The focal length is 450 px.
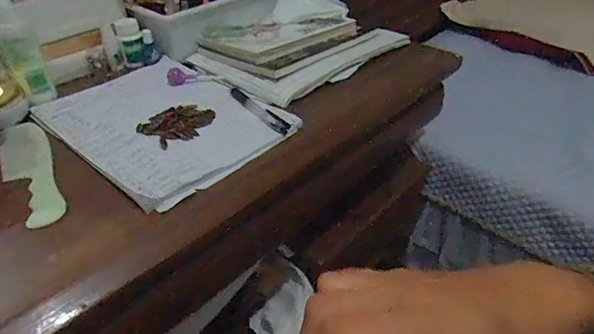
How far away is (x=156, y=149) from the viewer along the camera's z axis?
0.500 m

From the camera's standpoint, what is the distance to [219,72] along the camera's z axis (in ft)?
2.095

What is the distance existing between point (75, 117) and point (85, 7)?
0.181m

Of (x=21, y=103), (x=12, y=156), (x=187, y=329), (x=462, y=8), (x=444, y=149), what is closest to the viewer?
(x=12, y=156)

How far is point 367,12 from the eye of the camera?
105.0cm

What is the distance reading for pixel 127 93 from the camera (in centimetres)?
62.7

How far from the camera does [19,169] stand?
1.577ft

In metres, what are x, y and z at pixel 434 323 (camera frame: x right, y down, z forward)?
(0.066, 0.075, 0.216)

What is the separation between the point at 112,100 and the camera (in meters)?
0.610

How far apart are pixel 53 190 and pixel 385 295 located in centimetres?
36.3

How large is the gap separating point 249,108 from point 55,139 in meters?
0.228

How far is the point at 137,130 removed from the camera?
0.543 m

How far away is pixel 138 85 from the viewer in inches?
25.47

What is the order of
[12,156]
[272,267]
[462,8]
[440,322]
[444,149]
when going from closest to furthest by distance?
[440,322], [12,156], [272,267], [444,149], [462,8]

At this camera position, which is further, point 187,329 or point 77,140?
point 187,329

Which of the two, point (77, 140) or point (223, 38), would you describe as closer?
point (77, 140)

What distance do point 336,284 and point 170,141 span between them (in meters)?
0.325

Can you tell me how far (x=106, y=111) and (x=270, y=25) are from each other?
10.90 inches

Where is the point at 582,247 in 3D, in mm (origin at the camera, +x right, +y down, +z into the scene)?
(459, 130, 720)

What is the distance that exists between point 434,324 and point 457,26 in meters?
1.133

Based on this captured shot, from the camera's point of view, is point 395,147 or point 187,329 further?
point 395,147

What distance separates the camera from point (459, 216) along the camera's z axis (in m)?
0.856

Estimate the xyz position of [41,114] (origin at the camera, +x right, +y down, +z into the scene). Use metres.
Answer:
(-0.321, -0.066, 0.567)
